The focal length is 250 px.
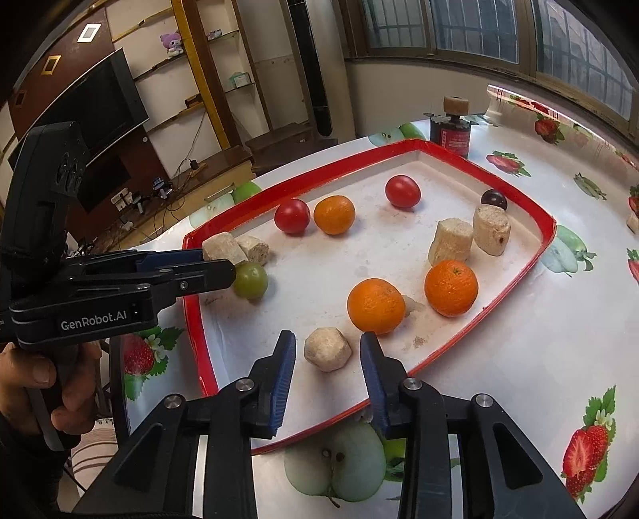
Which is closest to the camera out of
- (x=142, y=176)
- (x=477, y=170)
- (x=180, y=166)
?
(x=477, y=170)

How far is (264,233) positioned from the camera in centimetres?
23.3

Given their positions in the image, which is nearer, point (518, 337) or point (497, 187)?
point (518, 337)

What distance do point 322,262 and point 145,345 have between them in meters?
0.172

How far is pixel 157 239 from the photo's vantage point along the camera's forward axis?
0.242 metres

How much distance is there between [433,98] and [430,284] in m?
1.588

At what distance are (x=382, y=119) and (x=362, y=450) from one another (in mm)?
2036

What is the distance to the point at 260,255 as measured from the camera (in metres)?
0.196

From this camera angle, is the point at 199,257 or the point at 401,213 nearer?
the point at 199,257

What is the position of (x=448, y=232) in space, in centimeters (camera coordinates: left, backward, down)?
(-8.2, -14.9, -2.8)

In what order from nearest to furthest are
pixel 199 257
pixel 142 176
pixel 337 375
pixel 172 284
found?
1. pixel 172 284
2. pixel 337 375
3. pixel 199 257
4. pixel 142 176

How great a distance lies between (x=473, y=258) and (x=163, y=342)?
267 mm

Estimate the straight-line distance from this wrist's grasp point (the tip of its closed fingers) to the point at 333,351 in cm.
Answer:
0.6

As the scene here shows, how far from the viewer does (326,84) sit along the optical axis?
4.528ft

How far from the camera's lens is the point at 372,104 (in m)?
1.574

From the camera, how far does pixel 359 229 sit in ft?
0.703

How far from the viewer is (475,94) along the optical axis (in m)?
0.877

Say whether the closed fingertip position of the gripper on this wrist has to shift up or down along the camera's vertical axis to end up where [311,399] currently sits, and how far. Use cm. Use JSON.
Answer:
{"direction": "down", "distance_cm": 3.7}

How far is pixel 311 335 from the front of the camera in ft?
0.460

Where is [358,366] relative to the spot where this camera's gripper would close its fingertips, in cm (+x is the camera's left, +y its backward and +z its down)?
(-1.8, -1.2, 1.9)

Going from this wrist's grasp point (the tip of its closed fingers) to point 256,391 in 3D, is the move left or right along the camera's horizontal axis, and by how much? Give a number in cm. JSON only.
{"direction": "left", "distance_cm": 2.5}

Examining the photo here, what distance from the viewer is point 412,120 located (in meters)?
1.384

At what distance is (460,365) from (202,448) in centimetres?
17.0

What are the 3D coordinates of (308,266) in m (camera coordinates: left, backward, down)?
(0.013, -0.197, -0.007)

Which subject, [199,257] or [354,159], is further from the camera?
[354,159]

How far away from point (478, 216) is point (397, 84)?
1.704 m

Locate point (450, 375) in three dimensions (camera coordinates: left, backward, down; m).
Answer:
(-0.075, -0.127, 0.061)
